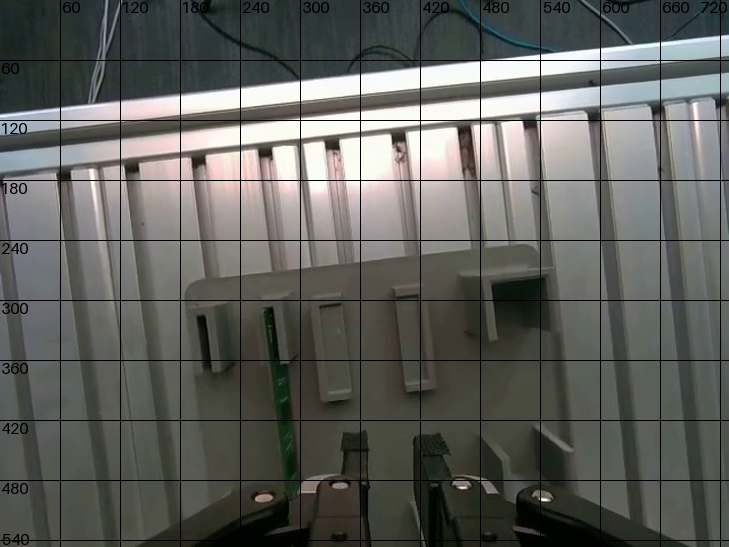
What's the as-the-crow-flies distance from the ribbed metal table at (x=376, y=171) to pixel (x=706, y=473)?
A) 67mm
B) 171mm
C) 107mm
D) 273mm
D
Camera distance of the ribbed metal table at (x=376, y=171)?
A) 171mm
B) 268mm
B
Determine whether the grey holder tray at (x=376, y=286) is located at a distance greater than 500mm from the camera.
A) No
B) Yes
A
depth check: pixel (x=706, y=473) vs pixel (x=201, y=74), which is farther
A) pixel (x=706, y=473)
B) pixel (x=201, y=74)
B
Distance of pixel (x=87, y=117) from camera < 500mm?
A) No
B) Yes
B
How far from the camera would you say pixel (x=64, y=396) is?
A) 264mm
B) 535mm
A
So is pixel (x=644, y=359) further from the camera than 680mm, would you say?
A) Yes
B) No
B
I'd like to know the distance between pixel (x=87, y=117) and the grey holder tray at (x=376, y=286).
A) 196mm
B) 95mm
A
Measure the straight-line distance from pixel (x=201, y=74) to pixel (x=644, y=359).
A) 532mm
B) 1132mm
B
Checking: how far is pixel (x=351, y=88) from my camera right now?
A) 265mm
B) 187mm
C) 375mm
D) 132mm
A
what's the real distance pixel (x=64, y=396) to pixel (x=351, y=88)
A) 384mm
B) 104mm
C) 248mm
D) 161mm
C
